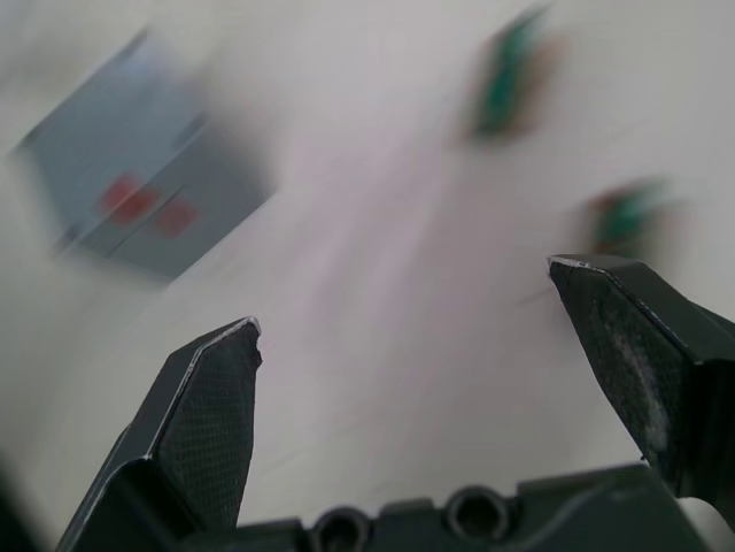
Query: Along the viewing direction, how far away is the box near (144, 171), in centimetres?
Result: 16.2
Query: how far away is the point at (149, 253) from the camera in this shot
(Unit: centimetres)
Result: 18.3
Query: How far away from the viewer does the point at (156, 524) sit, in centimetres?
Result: 6.2
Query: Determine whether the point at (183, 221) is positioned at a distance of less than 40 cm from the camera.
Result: Yes
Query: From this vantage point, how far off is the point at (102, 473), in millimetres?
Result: 60
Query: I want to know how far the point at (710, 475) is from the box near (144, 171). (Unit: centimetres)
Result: 17.4
